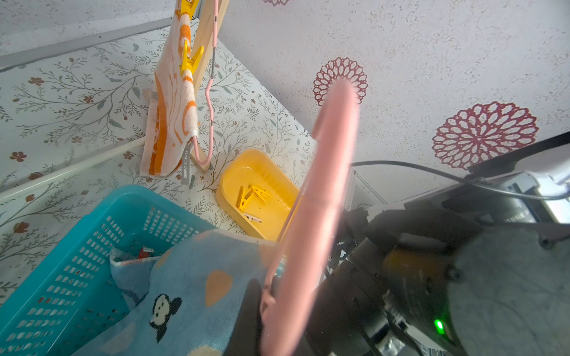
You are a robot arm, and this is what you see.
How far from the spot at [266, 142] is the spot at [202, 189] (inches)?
About 9.7 in.
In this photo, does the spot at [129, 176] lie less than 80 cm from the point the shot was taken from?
Yes.
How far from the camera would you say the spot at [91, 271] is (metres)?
About 0.281 m.
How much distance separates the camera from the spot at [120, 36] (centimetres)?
About 50.3 cm.
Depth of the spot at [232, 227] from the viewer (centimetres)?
About 43.7 cm.
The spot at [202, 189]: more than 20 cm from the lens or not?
Yes.
